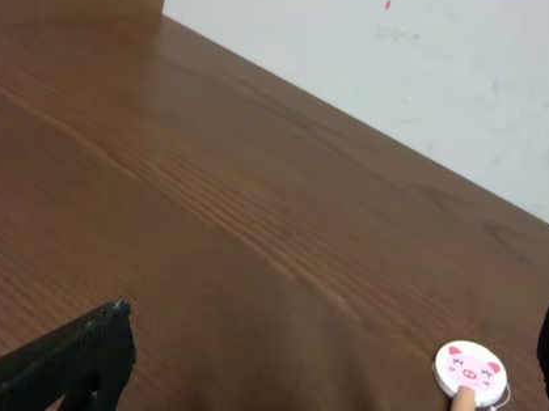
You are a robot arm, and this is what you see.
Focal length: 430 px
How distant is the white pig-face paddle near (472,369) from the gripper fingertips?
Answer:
26.0 cm.
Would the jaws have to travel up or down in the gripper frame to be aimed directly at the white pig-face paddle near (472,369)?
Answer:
Down.
